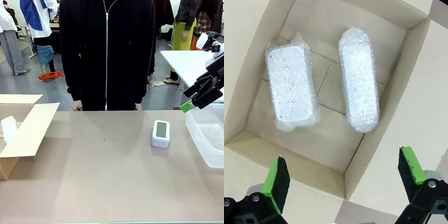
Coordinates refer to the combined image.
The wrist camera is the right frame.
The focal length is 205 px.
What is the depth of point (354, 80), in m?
0.34
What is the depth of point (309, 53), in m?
0.38
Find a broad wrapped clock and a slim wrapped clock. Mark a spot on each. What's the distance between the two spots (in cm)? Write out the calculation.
Broad wrapped clock: at (292, 87), depth ≈ 36.2 cm
Slim wrapped clock: at (358, 87), depth ≈ 33.6 cm
Offset in the image plane ≈ 11.5 cm
Depth offset = 36.2 − 33.6 = 2.6 cm
Total distance = √(offset in the image plane² + depth offset²) = √(11.5² + 2.6²) = 11.8 cm
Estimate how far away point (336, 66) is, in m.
0.41
